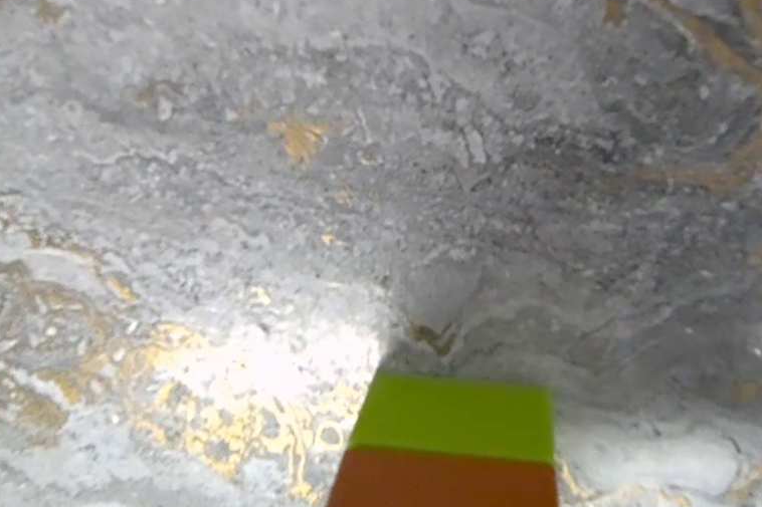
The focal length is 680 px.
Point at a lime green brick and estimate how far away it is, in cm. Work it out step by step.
Pixel: (416, 413)
Edge pixels: (360, 409), (553, 425)
Size in pixels = √((553 − 360)² + (425 − 409)²) = 194 px
True size ≈ 3.1 cm
Depth = focal length × true size ÷ size in pixels = 680 × 3.1 ÷ 194 = 10.9 cm
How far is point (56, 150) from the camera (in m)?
0.12
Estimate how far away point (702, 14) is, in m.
0.10
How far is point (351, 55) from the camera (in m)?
0.11
